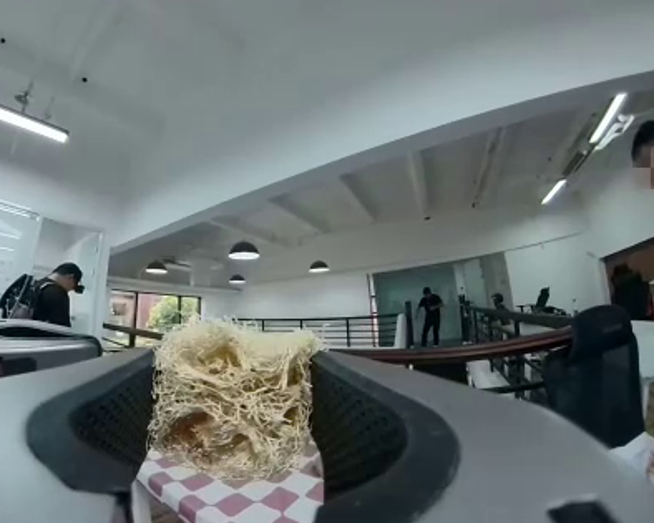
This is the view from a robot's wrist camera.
the point at (131, 140) camera range ... 2.44 meters
the point at (57, 191) z-depth ... 1.95 meters
the point at (233, 7) camera depth ... 1.47 meters
the point at (264, 20) z-depth ... 1.69 meters
foreground pick, the point at (243, 39) vs the point at (414, 254) ... the point at (243, 39)
camera-to-point at (447, 249) distance ... 6.21 meters
